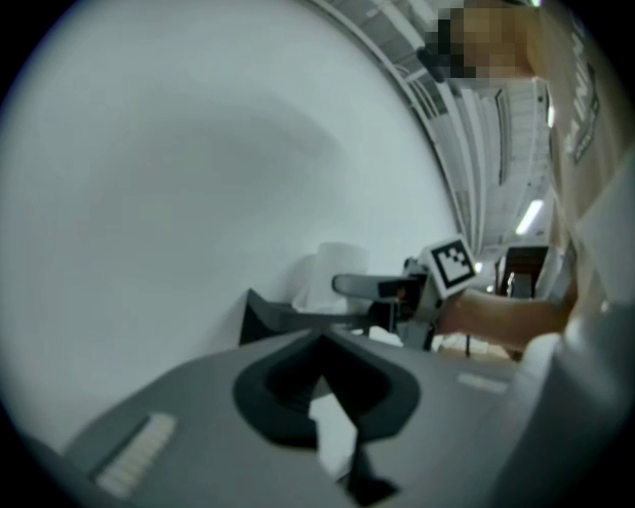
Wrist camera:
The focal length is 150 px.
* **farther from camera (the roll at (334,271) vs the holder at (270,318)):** roll
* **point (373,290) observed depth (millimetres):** 173
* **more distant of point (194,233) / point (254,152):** point (254,152)
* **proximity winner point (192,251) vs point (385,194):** point (192,251)
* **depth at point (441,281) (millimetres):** 147
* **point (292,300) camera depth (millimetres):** 236
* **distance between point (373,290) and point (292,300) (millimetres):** 126
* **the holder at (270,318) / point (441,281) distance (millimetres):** 184
